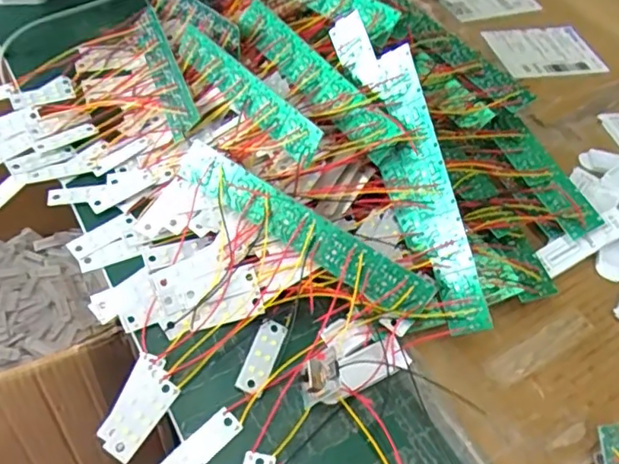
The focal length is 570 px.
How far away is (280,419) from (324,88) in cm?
20.8

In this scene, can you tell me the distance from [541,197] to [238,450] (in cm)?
25.3

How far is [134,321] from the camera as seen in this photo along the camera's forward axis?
0.338m

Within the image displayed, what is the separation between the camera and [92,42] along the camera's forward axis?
18.30 inches

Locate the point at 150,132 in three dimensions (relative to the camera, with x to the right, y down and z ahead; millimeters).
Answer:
(-117, -73, 415)

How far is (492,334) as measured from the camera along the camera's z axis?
352 mm

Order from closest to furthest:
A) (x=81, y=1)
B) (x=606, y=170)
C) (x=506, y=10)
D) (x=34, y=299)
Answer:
(x=606, y=170) < (x=81, y=1) < (x=506, y=10) < (x=34, y=299)

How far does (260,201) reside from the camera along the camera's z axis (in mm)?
348

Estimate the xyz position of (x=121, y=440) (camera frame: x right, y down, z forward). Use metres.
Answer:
(-0.101, 0.112, 0.304)

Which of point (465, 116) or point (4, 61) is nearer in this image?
point (465, 116)

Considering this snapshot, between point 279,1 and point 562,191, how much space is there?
25.4 cm

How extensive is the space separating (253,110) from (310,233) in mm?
97

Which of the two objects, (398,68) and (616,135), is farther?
(616,135)

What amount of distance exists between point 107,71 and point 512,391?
1.266 feet

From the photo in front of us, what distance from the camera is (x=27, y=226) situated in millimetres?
1139

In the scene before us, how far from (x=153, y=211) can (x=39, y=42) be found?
222 millimetres

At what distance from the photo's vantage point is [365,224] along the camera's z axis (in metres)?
0.360

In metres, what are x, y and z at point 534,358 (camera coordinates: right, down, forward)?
(0.137, 0.077, 0.345)

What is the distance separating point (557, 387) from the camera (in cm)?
33.6

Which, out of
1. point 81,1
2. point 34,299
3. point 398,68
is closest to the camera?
point 398,68

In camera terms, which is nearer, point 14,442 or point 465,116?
point 465,116

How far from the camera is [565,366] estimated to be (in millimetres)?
344

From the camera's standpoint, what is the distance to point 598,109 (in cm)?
49.1
